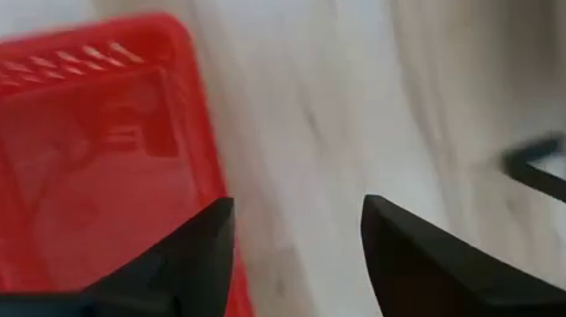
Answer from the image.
### Where's the red basket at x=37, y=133 relative to you, gripper frame, all three ways? Use centimetres. Positive means left and down and forward.
(10.0, -0.4, 5.7)

